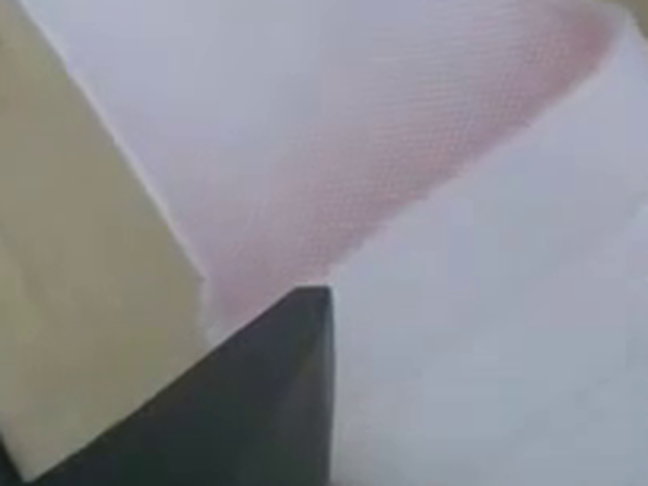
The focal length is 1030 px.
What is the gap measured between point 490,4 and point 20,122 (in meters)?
0.11

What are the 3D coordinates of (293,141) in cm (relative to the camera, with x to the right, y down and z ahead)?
(-0.6, -2.1, 21.2)

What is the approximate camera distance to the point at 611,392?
0.17 m

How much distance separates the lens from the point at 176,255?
24.1cm

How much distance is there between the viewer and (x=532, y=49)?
0.649 feet

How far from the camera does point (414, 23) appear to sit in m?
0.21

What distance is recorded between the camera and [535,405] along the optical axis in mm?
172

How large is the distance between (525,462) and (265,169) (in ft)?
0.26

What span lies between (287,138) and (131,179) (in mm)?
45

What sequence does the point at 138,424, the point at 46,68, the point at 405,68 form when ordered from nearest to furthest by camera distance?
the point at 138,424 → the point at 405,68 → the point at 46,68

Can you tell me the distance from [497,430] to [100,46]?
0.12m

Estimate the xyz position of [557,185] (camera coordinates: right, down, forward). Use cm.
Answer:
(3.7, -0.9, 16.2)

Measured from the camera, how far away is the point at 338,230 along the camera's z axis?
0.686ft

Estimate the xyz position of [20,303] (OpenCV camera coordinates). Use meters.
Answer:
(-0.069, 0.013, 0.248)

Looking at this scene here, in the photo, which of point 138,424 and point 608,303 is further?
point 608,303

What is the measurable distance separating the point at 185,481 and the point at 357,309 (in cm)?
10.3

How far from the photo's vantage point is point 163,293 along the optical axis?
0.24 metres

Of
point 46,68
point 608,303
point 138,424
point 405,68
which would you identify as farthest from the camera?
point 46,68

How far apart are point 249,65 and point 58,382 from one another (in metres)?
0.09

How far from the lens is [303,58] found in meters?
0.21

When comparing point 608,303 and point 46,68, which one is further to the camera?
point 46,68

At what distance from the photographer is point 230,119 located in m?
0.22
